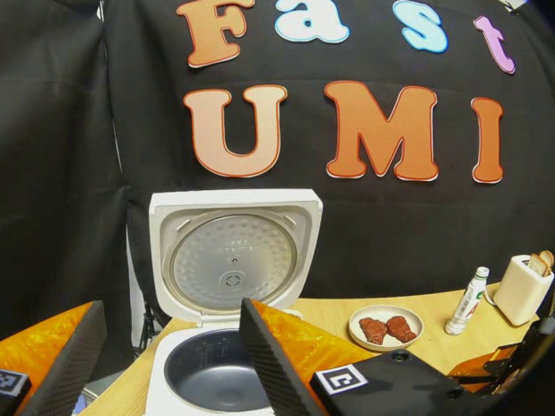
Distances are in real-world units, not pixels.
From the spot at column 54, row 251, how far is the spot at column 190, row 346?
550 millimetres
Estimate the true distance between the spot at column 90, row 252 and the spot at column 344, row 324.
~806 millimetres
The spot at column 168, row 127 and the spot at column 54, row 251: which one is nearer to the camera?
Pretty sure it's the spot at column 54, row 251.
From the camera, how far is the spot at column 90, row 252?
The spot at column 90, row 252 sits about 766 millimetres away.
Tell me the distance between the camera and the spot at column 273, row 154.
The camera is 847 millimetres from the spot at column 273, row 154.
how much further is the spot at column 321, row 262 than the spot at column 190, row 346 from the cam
Something like 532 millimetres.
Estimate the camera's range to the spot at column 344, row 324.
Maybe 693 millimetres.
